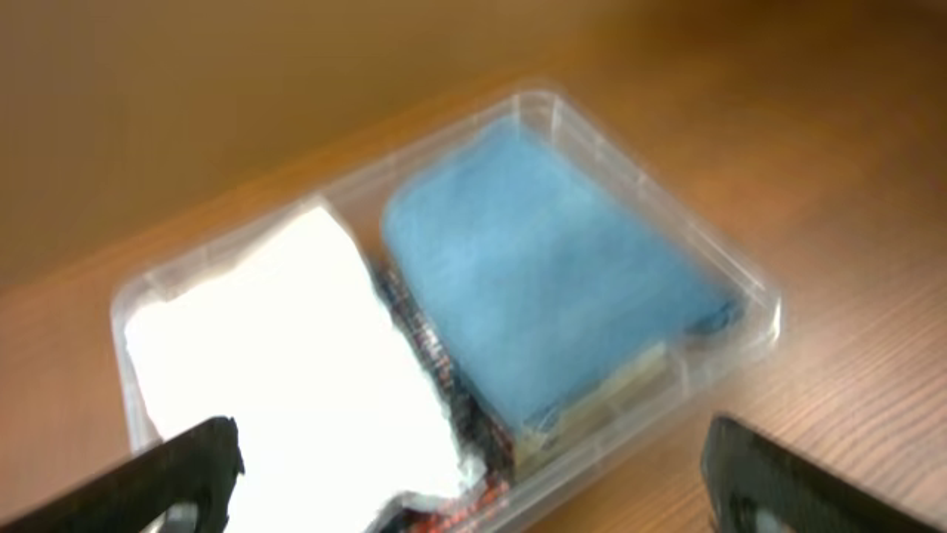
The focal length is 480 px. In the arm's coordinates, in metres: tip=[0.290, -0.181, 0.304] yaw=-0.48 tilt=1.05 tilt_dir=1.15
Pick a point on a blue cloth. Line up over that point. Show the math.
Blue cloth: pixel (554, 287)
Where the gripper would land: below the image
Offset right in the image ~ 0.034 m
Offset up in the image ~ 0.146 m
Image right, in the arm's axes = (cos(yaw), sin(yaw)) = (cos(-0.48), sin(-0.48)) = (0.887, -0.462)
Image up, in the arm's axes = (-sin(yaw), cos(yaw)) = (0.462, 0.887)
Move = offset right * image right + offset up * image up = 0.034 * (0.887, -0.462) + 0.146 * (0.462, 0.887) = (0.098, 0.114) m
Target = tip + move = (0.290, -0.181) + (0.098, 0.114) = (0.388, -0.067) m
Length of the move = sqrt(0.098**2 + 0.114**2) = 0.150 m
Already lined up (within 0.02 m)? 0.150 >= 0.02, so no
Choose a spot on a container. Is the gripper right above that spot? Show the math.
Container: pixel (705, 357)
Where the gripper would land: below the image
Offset right in the image ~ 0.170 m
Offset up in the image ~ 0.145 m
Image right, in the arm's axes = (cos(yaw), sin(yaw)) = (cos(-0.48), sin(-0.48)) = (0.887, -0.462)
Image up, in the arm's axes = (-sin(yaw), cos(yaw)) = (0.462, 0.887)
Move = offset right * image right + offset up * image up = 0.170 * (0.887, -0.462) + 0.145 * (0.462, 0.887) = (0.218, 0.050) m
Target = tip + move = (0.290, -0.181) + (0.218, 0.050) = (0.508, -0.131) m
Length of the move = sqrt(0.218**2 + 0.050**2) = 0.224 m
Lined up (within 0.02 m)? 0.224 >= 0.02, so no
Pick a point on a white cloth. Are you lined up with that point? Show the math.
White cloth: pixel (274, 350)
Where the gripper would land: below the image
Offset right in the image ~ -0.157 m
Offset up in the image ~ 0.110 m
Image right, in the arm's axes = (cos(yaw), sin(yaw)) = (cos(-0.48), sin(-0.48)) = (0.887, -0.462)
Image up, in the arm's axes = (-sin(yaw), cos(yaw)) = (0.462, 0.887)
Move = offset right * image right + offset up * image up = -0.157 * (0.887, -0.462) + 0.110 * (0.462, 0.887) = (-0.088, 0.170) m
Target = tip + move = (0.290, -0.181) + (-0.088, 0.170) = (0.202, -0.011) m
Length of the move = sqrt((-0.088)**2 + 0.170**2) = 0.191 m
Lined up (within 0.02 m)? 0.191 >= 0.02, so no
